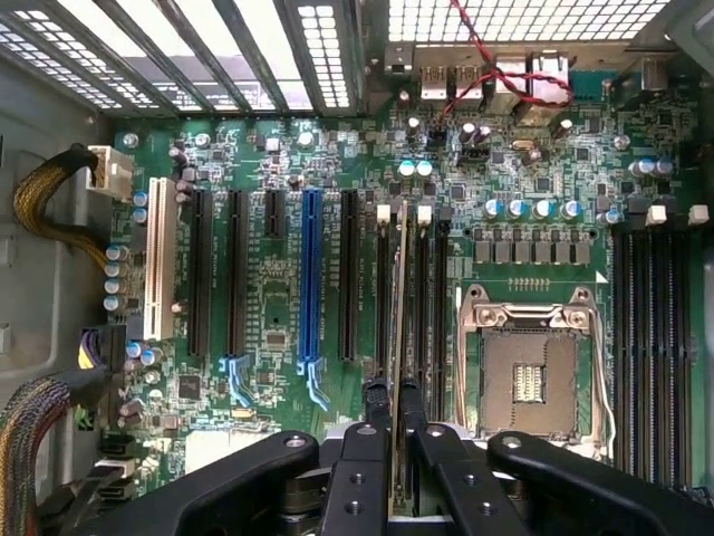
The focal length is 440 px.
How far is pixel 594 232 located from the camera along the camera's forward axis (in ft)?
0.759

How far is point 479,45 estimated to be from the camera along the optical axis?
20.2 centimetres

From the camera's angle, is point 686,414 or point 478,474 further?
point 686,414

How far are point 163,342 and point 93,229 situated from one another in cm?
7.2

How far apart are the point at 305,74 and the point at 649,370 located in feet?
0.735

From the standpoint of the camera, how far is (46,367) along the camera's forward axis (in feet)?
0.690

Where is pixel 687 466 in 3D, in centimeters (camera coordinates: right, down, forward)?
(16.9, 9.8, 22.1)

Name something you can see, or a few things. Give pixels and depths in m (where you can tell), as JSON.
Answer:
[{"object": "ram", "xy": [401, 290]}, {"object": "silver-framed square processor socket", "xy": [530, 374], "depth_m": 0.229}, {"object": "green motherboard", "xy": [280, 324], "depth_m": 0.239}]

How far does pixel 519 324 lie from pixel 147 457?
21.3cm

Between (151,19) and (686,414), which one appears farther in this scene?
(686,414)

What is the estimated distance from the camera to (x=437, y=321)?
0.231 metres

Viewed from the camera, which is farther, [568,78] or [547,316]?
[547,316]

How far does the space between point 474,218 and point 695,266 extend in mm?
118

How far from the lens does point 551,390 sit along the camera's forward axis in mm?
227

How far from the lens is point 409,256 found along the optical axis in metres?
0.233

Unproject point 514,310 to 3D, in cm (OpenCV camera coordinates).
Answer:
(8.3, 2.0, 22.9)

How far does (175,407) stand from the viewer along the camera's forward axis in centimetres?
24.0

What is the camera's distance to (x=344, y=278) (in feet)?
0.763
